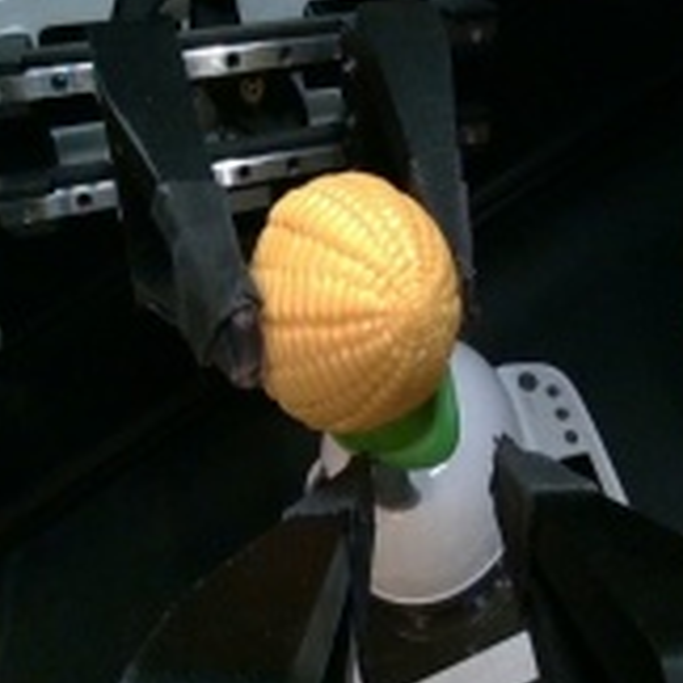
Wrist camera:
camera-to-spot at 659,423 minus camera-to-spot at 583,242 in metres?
-0.101 m.
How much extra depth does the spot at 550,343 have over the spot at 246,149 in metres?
0.264 m.
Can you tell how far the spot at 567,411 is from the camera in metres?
0.393 m.
